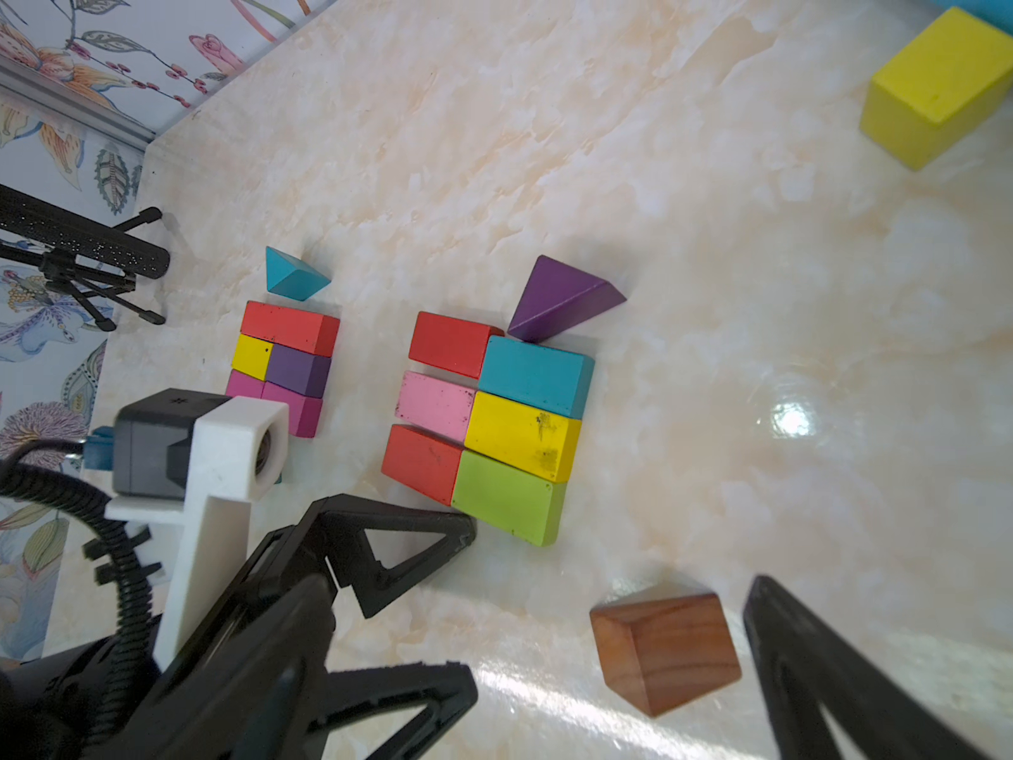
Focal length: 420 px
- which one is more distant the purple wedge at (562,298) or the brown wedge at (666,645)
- The purple wedge.
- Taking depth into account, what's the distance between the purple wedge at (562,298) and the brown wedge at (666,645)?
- 14.2 centimetres.
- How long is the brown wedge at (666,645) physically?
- 5.7 centimetres.
